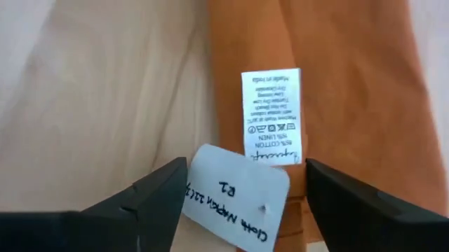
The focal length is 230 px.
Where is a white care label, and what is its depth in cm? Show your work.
Location: (271, 115)
Endpoints: (243, 118), (300, 116)
Span in the image = sqrt((300 - 243)**2 + (118 - 116)**2) = 57 px
Physical span ~ 2.7 cm
Distance from the camera = focal length * physical span / span in the image = 230 * 2.7 / 57 = 10.9 cm
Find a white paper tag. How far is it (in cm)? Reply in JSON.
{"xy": [238, 203], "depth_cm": 9.3}
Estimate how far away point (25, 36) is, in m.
0.11
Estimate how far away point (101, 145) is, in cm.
10.6
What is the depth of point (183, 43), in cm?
12.4
